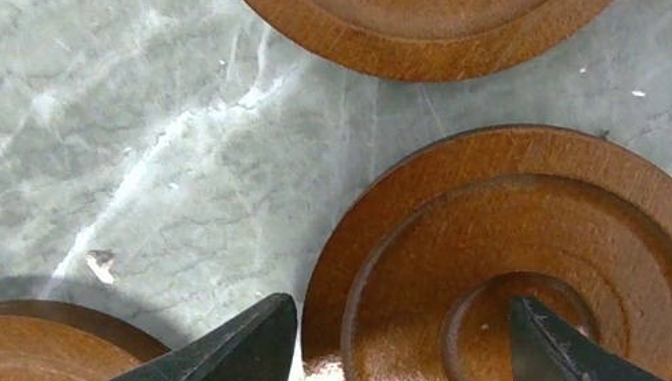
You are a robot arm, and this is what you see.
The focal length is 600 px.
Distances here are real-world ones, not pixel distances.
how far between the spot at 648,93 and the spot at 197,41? 10.9 centimeters
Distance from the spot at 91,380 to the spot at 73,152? 5.9 centimeters
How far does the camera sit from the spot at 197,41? 15.1 centimeters
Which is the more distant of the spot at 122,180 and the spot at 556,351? the spot at 122,180
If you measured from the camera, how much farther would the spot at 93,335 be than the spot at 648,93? 2.4 centimeters
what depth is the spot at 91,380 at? 16.3 centimeters
